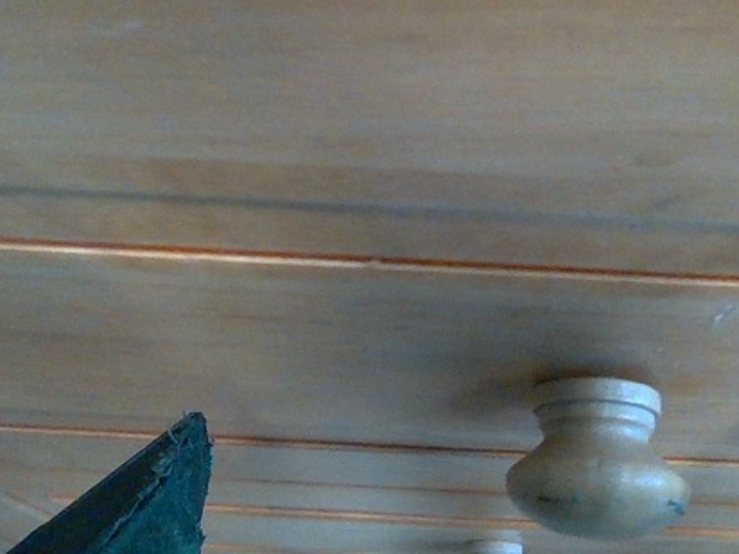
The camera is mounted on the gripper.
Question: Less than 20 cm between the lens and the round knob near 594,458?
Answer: yes

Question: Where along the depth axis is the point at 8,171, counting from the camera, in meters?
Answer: 0.069 m.

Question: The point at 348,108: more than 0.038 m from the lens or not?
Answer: yes

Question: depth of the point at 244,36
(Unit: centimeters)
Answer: It's roughly 5.4 cm from the lens.

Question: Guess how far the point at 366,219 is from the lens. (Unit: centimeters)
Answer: About 7.0 cm.

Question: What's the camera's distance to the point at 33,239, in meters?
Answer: Roughly 0.079 m from the viewpoint.

